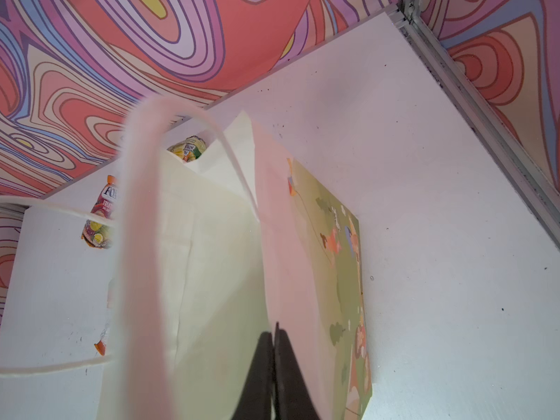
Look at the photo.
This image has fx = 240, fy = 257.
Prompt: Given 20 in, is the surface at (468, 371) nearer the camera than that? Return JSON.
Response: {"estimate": true}

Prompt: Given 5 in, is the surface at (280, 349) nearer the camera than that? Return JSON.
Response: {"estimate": true}

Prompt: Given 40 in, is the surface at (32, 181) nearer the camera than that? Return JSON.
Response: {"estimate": true}

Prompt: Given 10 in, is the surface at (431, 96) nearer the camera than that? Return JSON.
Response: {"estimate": false}

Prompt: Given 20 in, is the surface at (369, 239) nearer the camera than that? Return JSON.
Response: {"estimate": true}

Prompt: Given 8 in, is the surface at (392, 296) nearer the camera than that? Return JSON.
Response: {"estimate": false}

